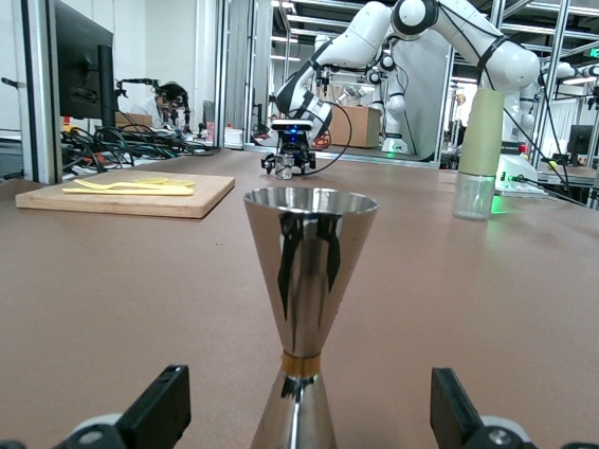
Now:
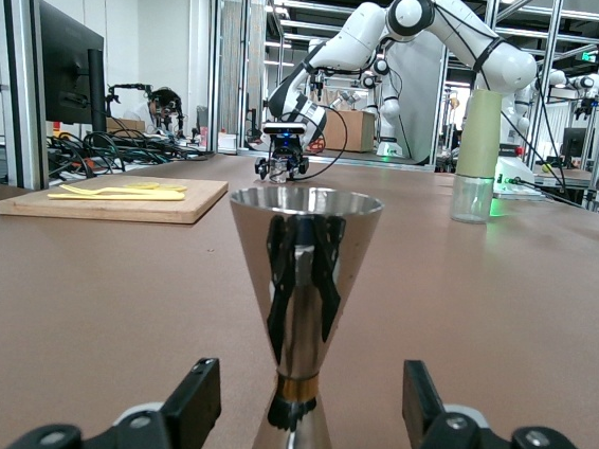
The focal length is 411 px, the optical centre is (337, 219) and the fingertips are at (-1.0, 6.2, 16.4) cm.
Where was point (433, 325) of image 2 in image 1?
[432, 318]
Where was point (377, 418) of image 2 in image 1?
[375, 400]
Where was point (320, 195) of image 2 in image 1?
[323, 195]
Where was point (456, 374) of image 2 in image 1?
[453, 363]
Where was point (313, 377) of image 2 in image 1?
[316, 357]
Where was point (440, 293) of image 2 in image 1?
[440, 288]
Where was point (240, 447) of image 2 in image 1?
[249, 421]
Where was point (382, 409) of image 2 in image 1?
[381, 393]
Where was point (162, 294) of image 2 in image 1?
[174, 285]
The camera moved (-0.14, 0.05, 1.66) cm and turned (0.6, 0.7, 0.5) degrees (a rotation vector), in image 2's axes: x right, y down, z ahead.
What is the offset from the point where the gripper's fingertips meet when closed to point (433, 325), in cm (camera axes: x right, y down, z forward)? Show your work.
In image 1: (432, 318)
Lens distortion: small
Corrected for the turn = (432, 318) rotated by (-0.6, -0.7, -0.5) degrees = (428, 321)
Parallax in x = 428 − 433 = -5 px, too small to triangulate
Depth by eye ≈ 31.1 cm
Right of the camera = (x − centre x) × depth / focal length = (433 − 337) × 31.1 / 411 = 7.3 cm
Down from the camera = (y − centre y) × depth / focal length = (325 − 219) × 31.1 / 411 = 8.0 cm
Offset = (right, down, depth) − fingertips = (7.3, 8.0, 31.1) − (-1.0, 6.2, 16.4) = (8.3, 1.8, 14.7) cm
Between the fingers? no
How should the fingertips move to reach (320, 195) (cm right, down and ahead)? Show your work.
In image 1: (323, 195)
Lens distortion: small
Corrected for the turn = (323, 195) rotated by (-0.6, -0.7, -0.5) degrees = (318, 199)
Parallax in y = 199 − 195 = 4 px, too small to triangulate
Depth by eye ≈ 14.4 cm
Right of the camera = (x − centre x) × depth / focal length = (320 − 337) × 14.4 / 411 = -0.6 cm
Down from the camera = (y − centre y) × depth / focal length = (195 − 219) × 14.4 / 411 = -0.8 cm
Offset = (right, down, depth) − fingertips = (-0.6, -0.8, 14.4) − (-1.0, 6.2, 16.4) = (0.4, -7.0, -2.0) cm
Between the fingers? no
